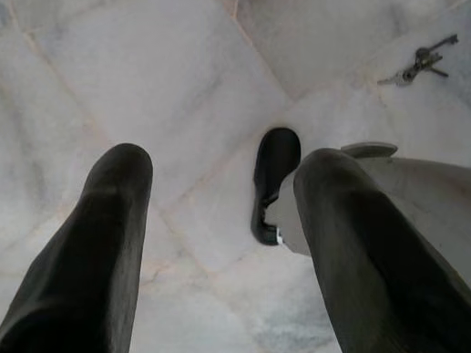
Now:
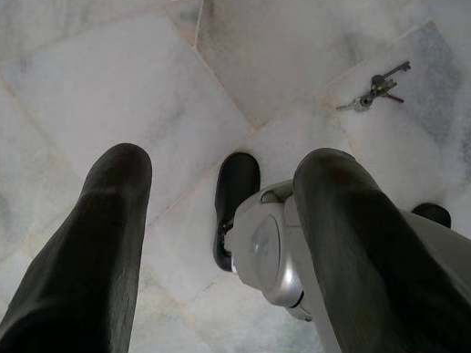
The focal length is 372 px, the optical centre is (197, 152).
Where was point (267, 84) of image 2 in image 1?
[307, 55]
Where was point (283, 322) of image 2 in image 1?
[314, 295]
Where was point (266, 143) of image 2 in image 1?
[304, 116]
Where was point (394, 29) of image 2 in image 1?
[443, 0]
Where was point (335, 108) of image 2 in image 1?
[377, 81]
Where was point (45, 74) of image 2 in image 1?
[81, 41]
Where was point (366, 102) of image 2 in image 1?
[409, 76]
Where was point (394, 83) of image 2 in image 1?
[440, 57]
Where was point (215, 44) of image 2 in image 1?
[255, 13]
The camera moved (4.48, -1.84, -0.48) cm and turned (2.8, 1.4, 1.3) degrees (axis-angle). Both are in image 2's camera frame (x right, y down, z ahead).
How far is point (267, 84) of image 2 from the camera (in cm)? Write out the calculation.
Same point in image 1: (307, 55)
Lens distortion: small
With the camera's turn undone = (307, 55) rotated by (-2.8, -1.4, -1.3) degrees = (294, 72)
Shift in x = 294 - 267 = 27 px
Pixels from centre = 294 - 197 = 97 px
Depth = (focal length × move right - pixels from centre × move ahead) / shift = (372 × 4.48 - 97 × (-0.48)) / 27 = (1666.56 - (-46.56)) / 27 = 1713.12 / 27 = 63.4 cm
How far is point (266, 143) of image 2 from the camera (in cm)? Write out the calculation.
Same point in image 1: (304, 116)
Lens distortion: small
With the camera's turn undone = (304, 116) rotated by (-2.8, -1.4, -1.3) degrees = (293, 132)
Shift in x = 293 - 266 = 27 px
Pixels from centre = 293 - 197 = 96 px
Depth = (focal length × move right - pixels from centre × move ahead) / shift = (372 × 4.48 - 96 × (-0.48)) / 27 = (1666.56 - (-46.08)) / 27 = 1712.64 / 27 = 63.4 cm
